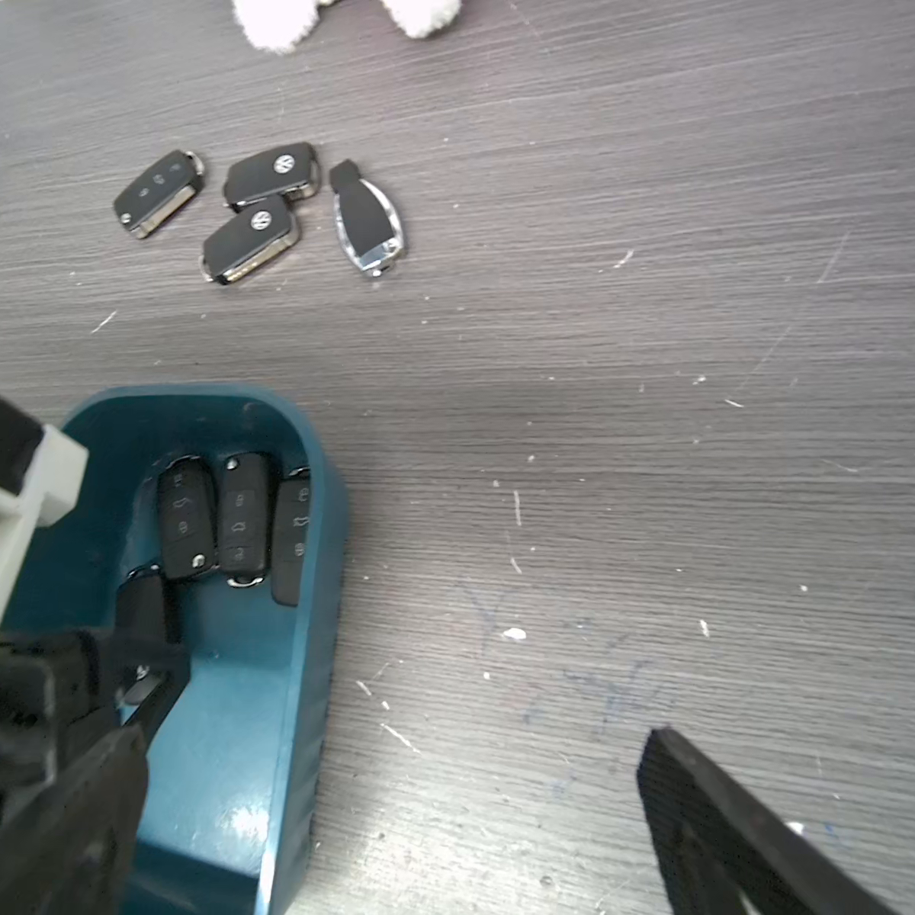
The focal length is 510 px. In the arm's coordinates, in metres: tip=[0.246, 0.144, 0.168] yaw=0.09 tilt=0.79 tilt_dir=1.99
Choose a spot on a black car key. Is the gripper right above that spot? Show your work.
Black car key: pixel (173, 179)
Spot straight below the gripper: (516, 672)
Gap right in the image: about -0.221 m
Gap up in the image: about 0.297 m
Image right, in the arm's axes = (cos(yaw), sin(yaw)) = (cos(0.09), sin(0.09)) = (0.996, 0.090)
Image up, in the arm's axes = (-sin(yaw), cos(yaw)) = (-0.090, 0.996)
Move = gap right * image right + gap up * image up = -0.221 * (0.996, 0.090) + 0.297 * (-0.090, 0.996) = (-0.247, 0.276) m
Target = tip + move = (0.246, 0.144) + (-0.247, 0.276) = (-0.001, 0.420) m
Distance to move = sqrt((-0.247)^2 + 0.276^2) = 0.370 m
Lined up (within 0.02 m)? 0.370 >= 0.02, so no
